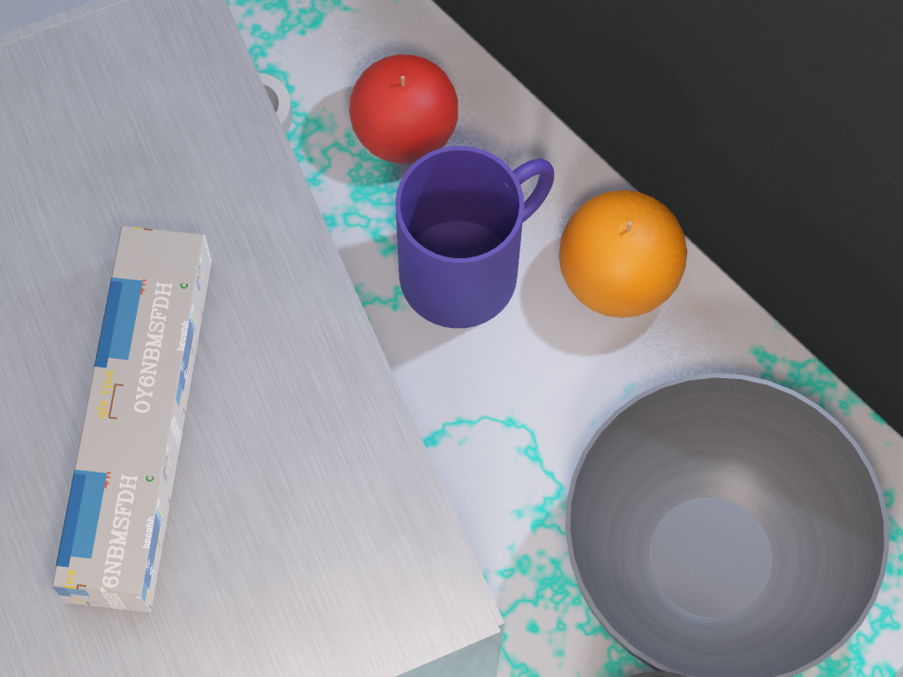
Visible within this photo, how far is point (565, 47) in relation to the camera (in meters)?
1.574

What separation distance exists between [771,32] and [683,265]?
0.176 m

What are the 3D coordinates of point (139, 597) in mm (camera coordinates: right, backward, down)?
(-153, -951, 127)

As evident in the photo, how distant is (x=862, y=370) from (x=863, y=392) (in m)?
0.034

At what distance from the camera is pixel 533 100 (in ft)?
4.441

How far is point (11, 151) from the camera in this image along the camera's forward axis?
42.37 inches

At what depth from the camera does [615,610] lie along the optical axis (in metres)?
1.195

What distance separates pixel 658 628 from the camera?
120.7cm

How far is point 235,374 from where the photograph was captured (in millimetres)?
1030

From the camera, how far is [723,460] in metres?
1.245

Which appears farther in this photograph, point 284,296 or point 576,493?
point 576,493

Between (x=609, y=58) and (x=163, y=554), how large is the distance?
26.86 inches

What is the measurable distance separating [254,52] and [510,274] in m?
0.266

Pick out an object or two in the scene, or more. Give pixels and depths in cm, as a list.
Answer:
- mug (463, 224): 131.5 cm

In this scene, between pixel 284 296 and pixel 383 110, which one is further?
pixel 383 110

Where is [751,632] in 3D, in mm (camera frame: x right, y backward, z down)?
(188, -1211, 184)

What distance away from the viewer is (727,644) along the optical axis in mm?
1205

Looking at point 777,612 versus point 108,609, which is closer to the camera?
point 108,609
